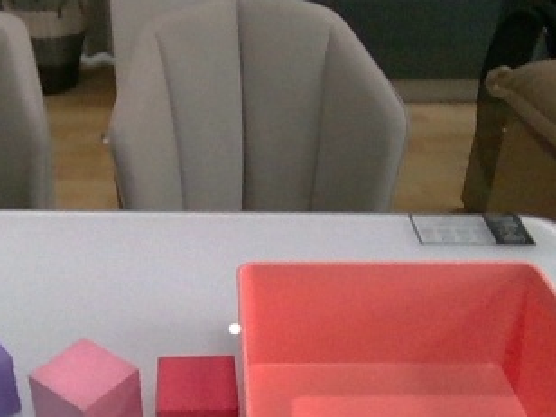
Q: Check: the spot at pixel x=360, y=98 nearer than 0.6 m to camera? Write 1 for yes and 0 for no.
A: 0
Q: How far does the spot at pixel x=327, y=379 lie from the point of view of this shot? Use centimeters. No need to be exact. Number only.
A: 63
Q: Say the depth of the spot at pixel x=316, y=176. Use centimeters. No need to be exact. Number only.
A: 111
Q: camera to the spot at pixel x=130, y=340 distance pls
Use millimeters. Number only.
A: 668
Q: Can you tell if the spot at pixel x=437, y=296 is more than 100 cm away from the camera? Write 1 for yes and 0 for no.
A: 0
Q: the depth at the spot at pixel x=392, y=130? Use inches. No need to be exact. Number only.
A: 41
